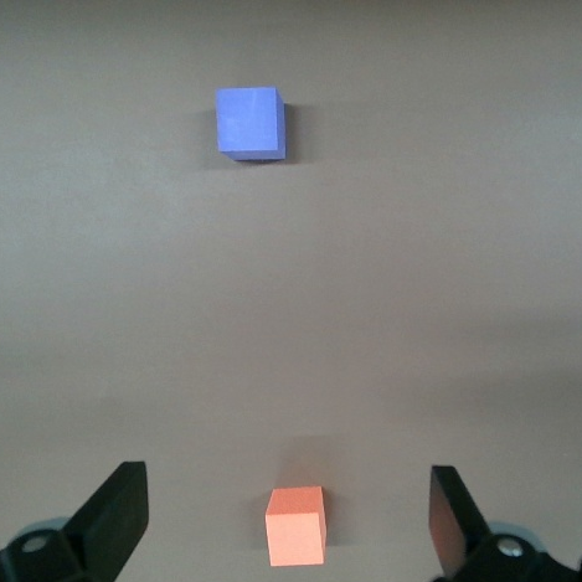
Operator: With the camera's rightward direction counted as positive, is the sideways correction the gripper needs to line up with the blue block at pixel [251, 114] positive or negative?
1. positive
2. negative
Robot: 2. negative
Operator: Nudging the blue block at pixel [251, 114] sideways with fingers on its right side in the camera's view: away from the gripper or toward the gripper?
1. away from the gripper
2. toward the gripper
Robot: 1. away from the gripper
